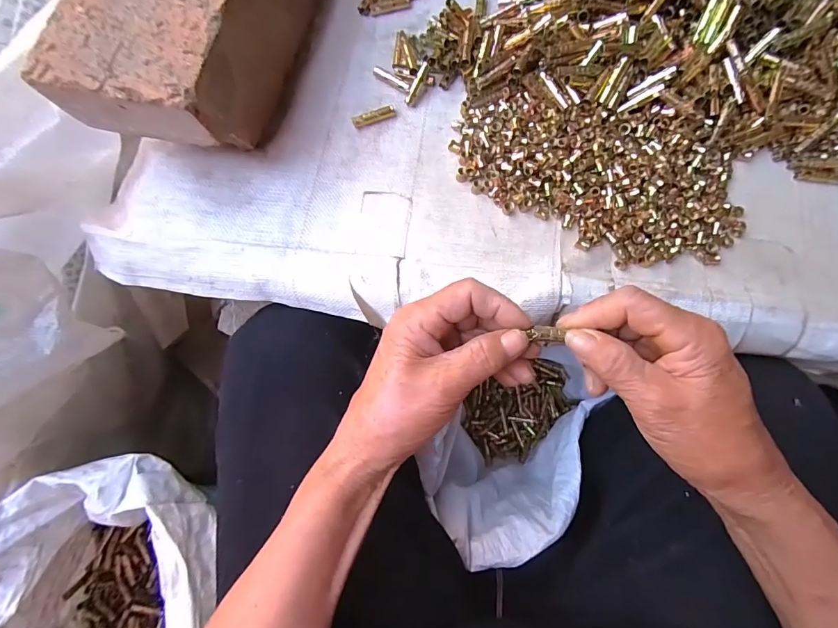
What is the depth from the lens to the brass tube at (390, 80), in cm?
37.9
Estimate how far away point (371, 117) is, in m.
0.362
